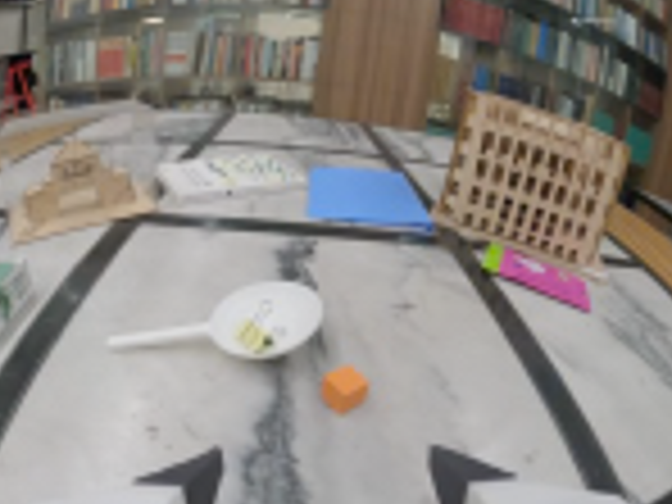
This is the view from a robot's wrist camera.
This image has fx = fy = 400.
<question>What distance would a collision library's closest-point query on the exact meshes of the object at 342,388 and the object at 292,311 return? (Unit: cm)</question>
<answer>4.4cm</answer>
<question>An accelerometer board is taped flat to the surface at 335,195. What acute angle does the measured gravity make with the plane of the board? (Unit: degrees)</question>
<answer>87 deg</answer>
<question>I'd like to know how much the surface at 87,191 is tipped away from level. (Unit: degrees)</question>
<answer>85 deg</answer>
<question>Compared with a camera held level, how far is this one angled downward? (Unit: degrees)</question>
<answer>27 deg</answer>
